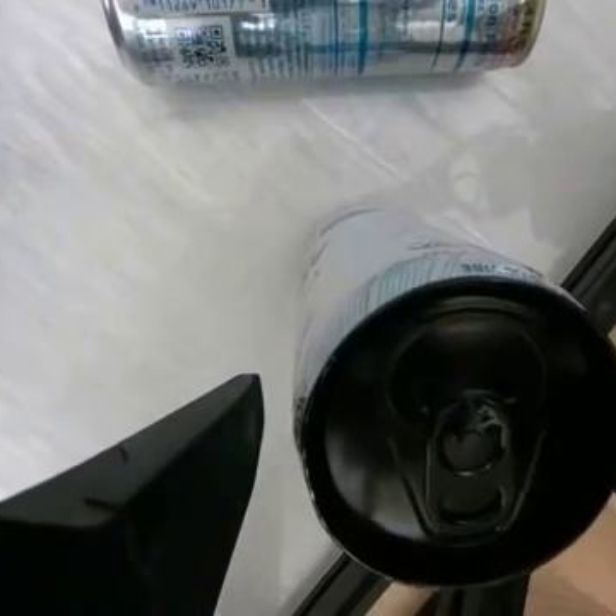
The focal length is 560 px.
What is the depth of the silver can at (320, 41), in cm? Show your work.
Physical size ≈ 13.6 cm
Opposite edges: (115, 41), (534, 41)
Size in the image = 534 - 115 = 419 px
Depth = focal length * physical size / size in the image = 560 * 13.6 / 419 = 18.2 cm
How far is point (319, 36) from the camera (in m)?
0.178
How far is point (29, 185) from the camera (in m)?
0.216
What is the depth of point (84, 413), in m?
0.240
